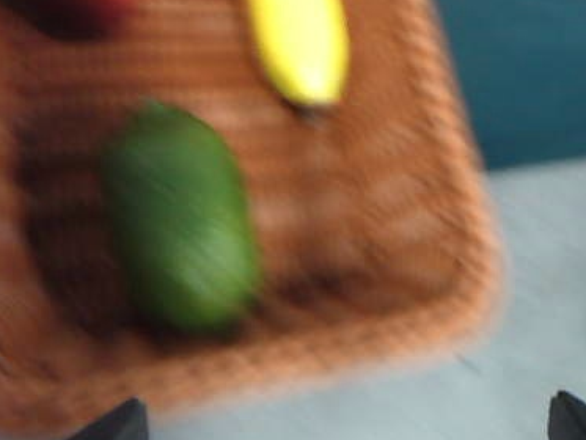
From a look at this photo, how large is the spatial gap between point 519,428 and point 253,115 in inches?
7.24

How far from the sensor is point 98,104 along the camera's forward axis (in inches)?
12.03

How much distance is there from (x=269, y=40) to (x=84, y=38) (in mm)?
74

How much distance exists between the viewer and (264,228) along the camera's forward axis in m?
0.308

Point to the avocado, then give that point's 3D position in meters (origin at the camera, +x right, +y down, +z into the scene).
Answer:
[179, 217], at (-0.038, -0.001, 0.242)

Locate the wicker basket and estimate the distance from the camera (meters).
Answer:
(450,261), 0.274 meters

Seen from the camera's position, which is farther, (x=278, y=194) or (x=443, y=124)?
(x=278, y=194)

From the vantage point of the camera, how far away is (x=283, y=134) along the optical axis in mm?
321

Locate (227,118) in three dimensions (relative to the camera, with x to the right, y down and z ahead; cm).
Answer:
(-2.9, -4.4, 31.7)

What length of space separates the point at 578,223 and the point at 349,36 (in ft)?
0.489

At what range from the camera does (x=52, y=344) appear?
0.846ft

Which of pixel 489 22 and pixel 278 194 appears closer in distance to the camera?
pixel 278 194

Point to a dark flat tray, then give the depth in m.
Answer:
[575,16], 0.391 m

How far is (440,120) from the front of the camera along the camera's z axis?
0.921 feet

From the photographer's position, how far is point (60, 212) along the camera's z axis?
289mm

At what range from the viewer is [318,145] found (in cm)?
32.4

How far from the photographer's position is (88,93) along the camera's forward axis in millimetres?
306

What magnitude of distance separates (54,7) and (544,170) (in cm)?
23.6

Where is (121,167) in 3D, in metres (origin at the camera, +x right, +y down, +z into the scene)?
(-0.058, -0.018, 0.252)

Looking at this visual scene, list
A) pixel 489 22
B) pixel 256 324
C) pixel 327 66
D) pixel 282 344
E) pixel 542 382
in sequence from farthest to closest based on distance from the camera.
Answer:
pixel 489 22, pixel 542 382, pixel 327 66, pixel 256 324, pixel 282 344
